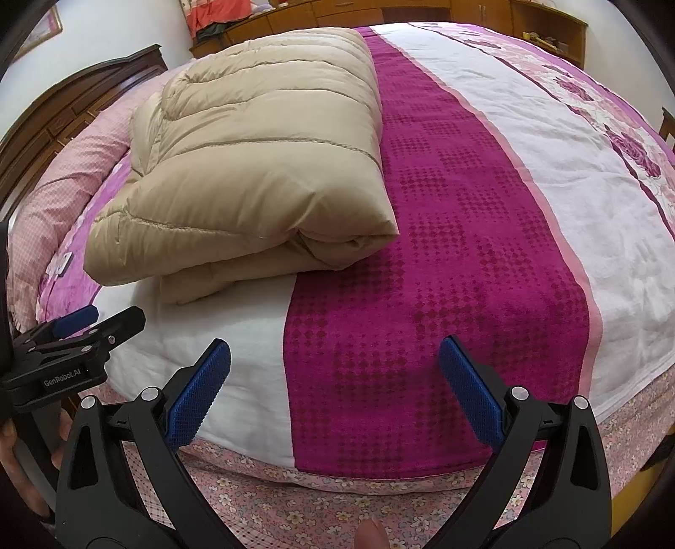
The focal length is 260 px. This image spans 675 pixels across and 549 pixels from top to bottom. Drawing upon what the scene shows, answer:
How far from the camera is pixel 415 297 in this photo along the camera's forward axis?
0.134 metres

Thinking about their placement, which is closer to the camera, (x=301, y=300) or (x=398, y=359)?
(x=398, y=359)

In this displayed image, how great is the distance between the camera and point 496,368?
105 mm

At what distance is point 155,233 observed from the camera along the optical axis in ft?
0.375

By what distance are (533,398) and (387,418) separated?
78mm

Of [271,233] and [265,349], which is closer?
[271,233]

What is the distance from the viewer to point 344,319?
5.43 inches

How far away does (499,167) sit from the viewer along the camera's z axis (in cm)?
17.3

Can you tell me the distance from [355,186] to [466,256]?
8.2cm

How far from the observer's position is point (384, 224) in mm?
112

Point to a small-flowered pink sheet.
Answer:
(320,510)

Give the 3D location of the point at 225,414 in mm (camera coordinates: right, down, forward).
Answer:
(-70, 92, 136)

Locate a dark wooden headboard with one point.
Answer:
[88, 93]

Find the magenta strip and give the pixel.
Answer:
(443,275)

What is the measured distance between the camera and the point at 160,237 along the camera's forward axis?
115 mm

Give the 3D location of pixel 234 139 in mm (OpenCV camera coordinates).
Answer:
(-50, -65, 110)

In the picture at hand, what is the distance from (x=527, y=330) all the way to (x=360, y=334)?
0.300 ft

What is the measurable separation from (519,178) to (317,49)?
0.641 feet

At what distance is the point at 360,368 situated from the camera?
0.125 m

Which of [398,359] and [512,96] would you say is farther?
[512,96]
